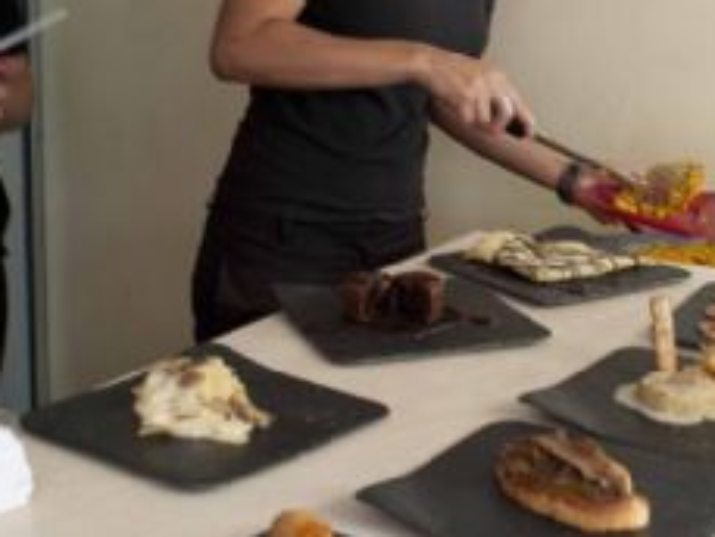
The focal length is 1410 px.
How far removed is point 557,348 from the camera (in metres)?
1.64

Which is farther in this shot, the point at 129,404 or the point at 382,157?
the point at 382,157

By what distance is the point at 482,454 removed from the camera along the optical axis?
4.32 ft

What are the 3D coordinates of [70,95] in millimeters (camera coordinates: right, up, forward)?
(-654, 402, 3313)

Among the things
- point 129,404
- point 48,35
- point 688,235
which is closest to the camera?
point 129,404

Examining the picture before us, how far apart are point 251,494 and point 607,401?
40 centimetres

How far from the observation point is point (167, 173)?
3.21m

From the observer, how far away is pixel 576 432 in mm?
1385

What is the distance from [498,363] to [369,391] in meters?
0.17

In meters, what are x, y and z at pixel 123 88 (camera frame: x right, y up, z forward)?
(-0.52, 0.41, 3.22)

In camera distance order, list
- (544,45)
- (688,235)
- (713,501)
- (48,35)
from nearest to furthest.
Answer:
1. (713,501)
2. (688,235)
3. (544,45)
4. (48,35)

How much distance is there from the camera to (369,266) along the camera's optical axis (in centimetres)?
222

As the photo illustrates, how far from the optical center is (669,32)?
8.08 ft

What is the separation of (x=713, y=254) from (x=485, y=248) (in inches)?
15.3

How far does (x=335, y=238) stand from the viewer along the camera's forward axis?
7.25ft

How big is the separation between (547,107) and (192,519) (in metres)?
1.58

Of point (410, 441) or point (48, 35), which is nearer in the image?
point (410, 441)

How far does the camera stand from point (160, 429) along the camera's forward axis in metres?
1.37

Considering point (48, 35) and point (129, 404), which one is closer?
point (129, 404)

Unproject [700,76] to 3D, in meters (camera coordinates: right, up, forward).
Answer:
(0.61, 0.34, 2.44)

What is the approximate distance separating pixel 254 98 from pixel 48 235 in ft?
4.38

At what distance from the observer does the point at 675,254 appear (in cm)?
209

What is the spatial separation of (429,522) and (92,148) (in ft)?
7.53
